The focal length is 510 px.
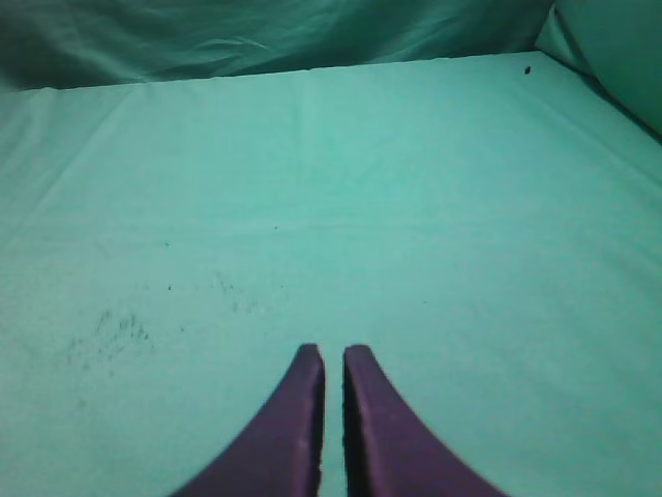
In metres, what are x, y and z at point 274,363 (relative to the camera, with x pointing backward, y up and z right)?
(-0.300, -0.079, -0.035)

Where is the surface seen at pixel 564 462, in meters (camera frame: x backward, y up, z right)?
(-0.239, -0.108, 0.108)

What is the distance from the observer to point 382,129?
52.6 cm

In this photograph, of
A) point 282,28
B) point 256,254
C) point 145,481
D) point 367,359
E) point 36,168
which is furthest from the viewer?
point 282,28

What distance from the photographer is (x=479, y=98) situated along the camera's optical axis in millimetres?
562

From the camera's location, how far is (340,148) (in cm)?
50.2

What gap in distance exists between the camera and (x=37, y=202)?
1.543 feet

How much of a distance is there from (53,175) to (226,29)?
0.310m

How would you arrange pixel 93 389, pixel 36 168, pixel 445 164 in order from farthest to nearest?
pixel 36 168
pixel 445 164
pixel 93 389

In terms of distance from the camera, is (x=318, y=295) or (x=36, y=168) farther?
(x=36, y=168)

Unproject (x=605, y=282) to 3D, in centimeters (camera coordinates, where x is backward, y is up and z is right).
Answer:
(-32.6, -3.3, 17.3)

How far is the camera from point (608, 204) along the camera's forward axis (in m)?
0.389

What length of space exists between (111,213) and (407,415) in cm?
41.7

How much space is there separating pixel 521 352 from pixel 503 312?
3.1cm

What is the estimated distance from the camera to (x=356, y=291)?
34.2cm

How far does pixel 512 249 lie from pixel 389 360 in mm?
131

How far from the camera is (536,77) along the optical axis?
59.6cm

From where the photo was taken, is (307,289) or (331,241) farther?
(331,241)

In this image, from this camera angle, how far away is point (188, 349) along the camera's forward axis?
1.036 feet

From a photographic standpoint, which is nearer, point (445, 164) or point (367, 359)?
point (367, 359)

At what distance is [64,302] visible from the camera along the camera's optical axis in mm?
359

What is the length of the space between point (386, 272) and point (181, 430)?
16.2 cm
